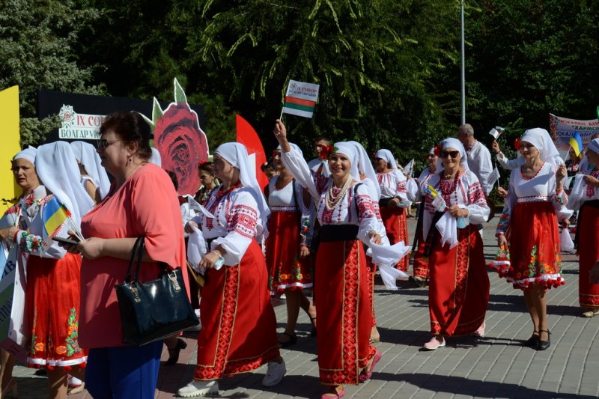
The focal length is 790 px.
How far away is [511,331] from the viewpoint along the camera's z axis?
8.09m

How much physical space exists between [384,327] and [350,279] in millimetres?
2748

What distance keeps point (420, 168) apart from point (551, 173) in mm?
20897

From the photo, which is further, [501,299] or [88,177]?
[501,299]

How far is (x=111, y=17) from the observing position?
24.0 meters

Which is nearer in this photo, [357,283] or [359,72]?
[357,283]

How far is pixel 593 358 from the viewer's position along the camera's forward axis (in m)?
6.79

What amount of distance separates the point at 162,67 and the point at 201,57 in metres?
1.12

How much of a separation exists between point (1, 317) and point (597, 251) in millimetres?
6205

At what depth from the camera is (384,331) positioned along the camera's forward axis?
8273 mm

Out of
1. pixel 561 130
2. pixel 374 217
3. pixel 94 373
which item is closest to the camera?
pixel 94 373

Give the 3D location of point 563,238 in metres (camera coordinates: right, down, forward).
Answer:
(3.04, 0.45, 9.09)

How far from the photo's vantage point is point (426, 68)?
2520cm

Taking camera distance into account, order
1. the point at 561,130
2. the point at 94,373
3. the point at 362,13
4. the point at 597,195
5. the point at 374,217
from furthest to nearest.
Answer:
the point at 362,13 → the point at 561,130 → the point at 597,195 → the point at 374,217 → the point at 94,373

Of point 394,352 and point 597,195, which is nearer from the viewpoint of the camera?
point 394,352

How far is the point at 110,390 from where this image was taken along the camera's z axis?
3.72m

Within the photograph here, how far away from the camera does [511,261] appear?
7.70m

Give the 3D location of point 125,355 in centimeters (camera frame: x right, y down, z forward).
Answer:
(-79, 71, 360)

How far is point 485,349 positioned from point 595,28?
89.4 feet

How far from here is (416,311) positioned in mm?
9453

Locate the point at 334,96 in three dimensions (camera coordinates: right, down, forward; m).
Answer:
(0.99, -2.91, 22.39)

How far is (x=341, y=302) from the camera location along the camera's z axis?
5.88m

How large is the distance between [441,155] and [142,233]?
4.47m
